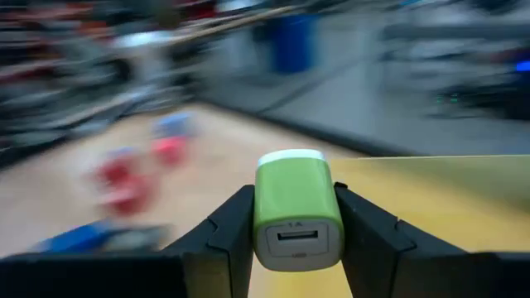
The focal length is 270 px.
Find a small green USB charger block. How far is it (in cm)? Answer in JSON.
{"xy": [299, 230], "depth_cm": 7.9}
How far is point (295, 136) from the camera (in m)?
0.45
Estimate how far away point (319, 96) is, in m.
2.61
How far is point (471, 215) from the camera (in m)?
0.27
